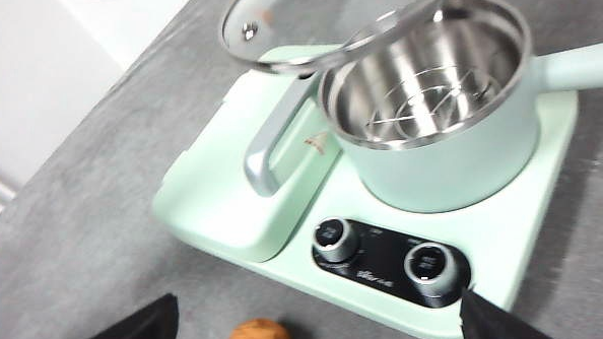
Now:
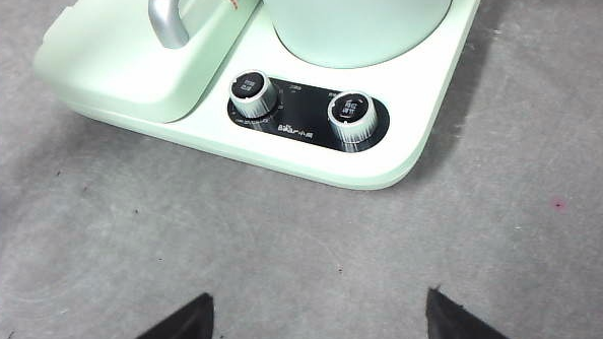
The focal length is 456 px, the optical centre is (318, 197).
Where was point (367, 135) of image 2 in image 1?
[449, 289]
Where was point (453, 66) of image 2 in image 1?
[542, 211]
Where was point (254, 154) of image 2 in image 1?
[335, 299]
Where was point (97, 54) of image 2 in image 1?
[204, 199]
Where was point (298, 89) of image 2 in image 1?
[379, 233]
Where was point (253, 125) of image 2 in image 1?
[334, 269]
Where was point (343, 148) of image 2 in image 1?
[424, 302]
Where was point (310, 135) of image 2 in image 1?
[389, 284]
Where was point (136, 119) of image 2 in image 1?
[233, 257]
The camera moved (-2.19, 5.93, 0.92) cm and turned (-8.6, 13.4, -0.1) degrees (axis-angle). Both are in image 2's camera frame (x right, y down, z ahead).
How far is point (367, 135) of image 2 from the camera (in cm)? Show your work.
In image 1: (449, 289)
Lens distortion: small
Corrected for the turn = (449, 289) rotated by (8.6, -13.4, 0.1) degrees = (337, 217)
Parallax in y = 217 - 135 = 82 px
Pixels from centre = 217 - 197 = 20 px
Depth = (focal length * move down - pixels from centre * move ahead) / parallax = (456 * 5.93 - 20 * 0.92) / 82 = (2704.08 - 18.4) / 82 = 2685.68 / 82 = 32.8 cm
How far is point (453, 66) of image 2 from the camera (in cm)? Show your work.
In image 1: (542, 211)
Lens distortion: small
Corrected for the turn = (542, 211) rotated by (8.6, -13.4, 0.1) degrees = (422, 144)
Parallax in y = 144 - 66 = 78 px
Pixels from centre = 144 - 197 = -53 px
Depth = (focal length * move down - pixels from centre * move ahead) / parallax = (456 * 5.93 - (-53) * 0.92) / 78 = (2704.08 - (-48.76)) / 78 = 2752.84 / 78 = 35.3 cm
